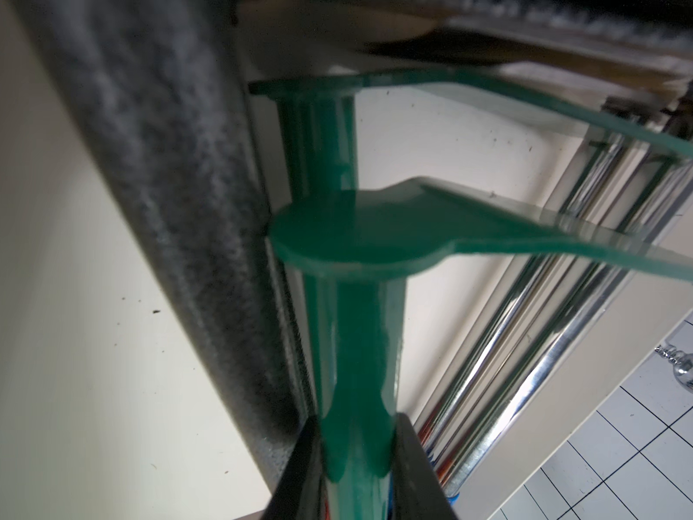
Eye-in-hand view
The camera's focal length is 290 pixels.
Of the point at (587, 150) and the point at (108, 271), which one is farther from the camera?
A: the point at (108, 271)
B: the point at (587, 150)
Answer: B: the point at (587, 150)
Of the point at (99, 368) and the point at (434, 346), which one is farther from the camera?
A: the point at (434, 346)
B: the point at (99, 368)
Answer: A: the point at (434, 346)
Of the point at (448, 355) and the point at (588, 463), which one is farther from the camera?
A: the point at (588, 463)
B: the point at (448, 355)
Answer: A: the point at (588, 463)
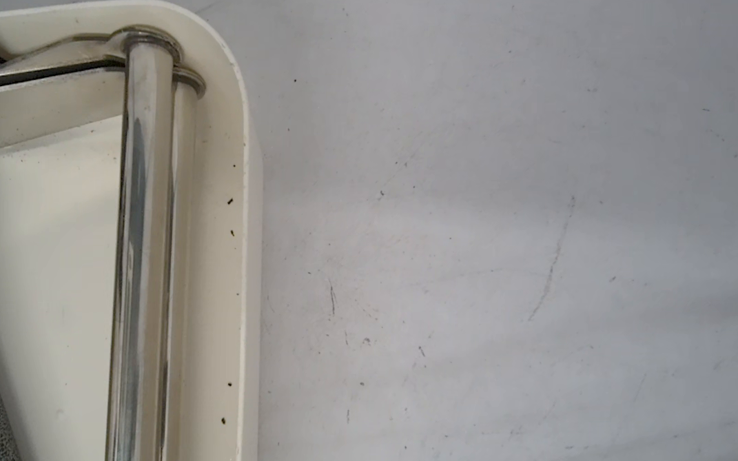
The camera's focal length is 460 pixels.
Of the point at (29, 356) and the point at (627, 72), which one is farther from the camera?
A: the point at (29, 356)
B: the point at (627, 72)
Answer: B: the point at (627, 72)
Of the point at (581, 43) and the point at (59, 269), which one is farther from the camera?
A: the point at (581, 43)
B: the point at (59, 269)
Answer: A: the point at (581, 43)
